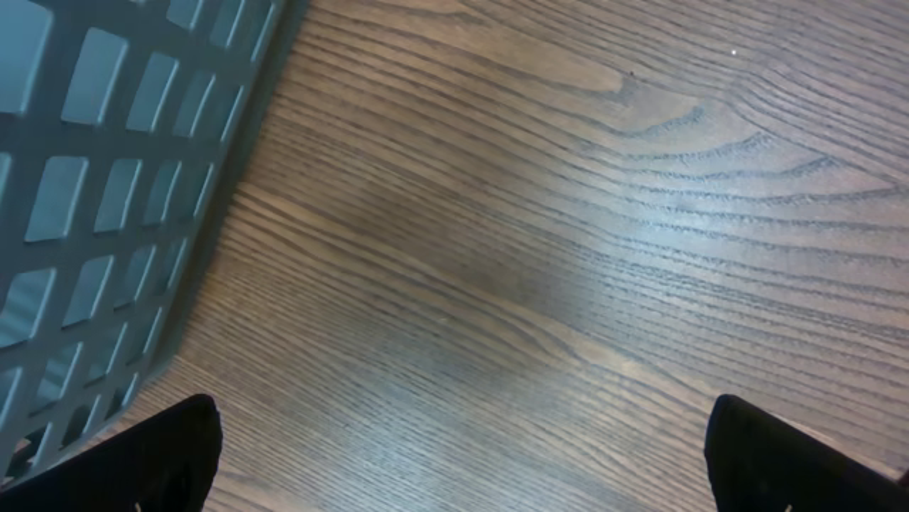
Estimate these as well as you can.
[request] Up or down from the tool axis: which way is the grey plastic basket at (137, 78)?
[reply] up
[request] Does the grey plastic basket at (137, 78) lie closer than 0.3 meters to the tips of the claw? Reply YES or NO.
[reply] YES
